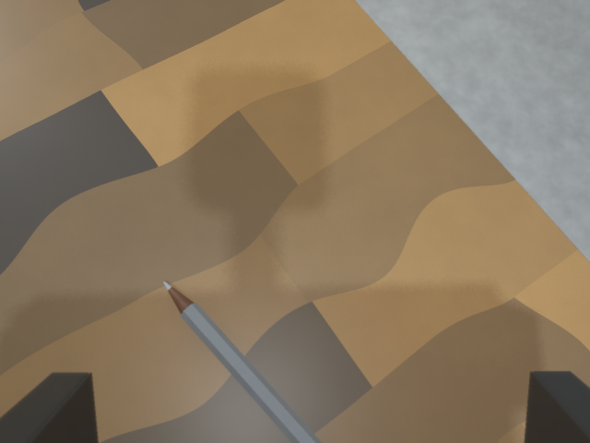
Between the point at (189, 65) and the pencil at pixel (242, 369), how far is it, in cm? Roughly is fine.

roughly 16cm

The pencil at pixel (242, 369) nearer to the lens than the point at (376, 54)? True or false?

true

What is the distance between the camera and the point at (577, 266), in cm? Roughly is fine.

roughly 25cm

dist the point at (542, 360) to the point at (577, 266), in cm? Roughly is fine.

roughly 5cm

